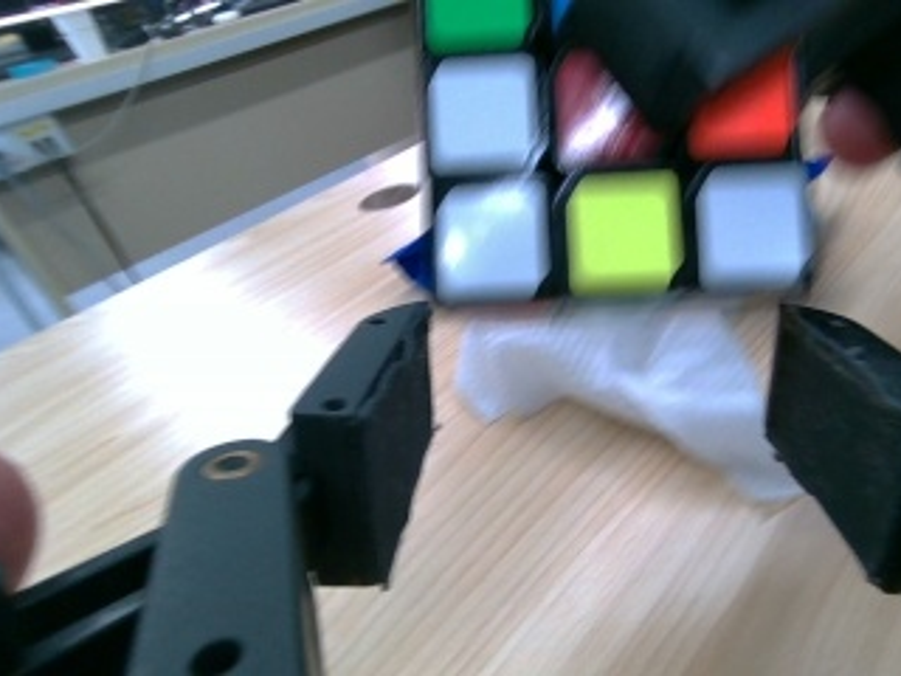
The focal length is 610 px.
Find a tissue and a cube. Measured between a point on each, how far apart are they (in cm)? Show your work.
Tissue: at (620, 381), depth ~ 21.9 cm
Cube: at (620, 223), depth ~ 9.8 cm
Gap in the image plane ~ 3.7 cm
Depth gap = 21.9 - 9.8 = 12.1 cm
Straight-line distance = sqrt(gap in the image plane**2 + depth gap**2) = sqrt(3.7**2 + 12.1**2) = 12.7 cm
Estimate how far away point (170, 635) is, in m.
0.048
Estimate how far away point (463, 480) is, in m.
0.227
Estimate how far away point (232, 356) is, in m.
0.334
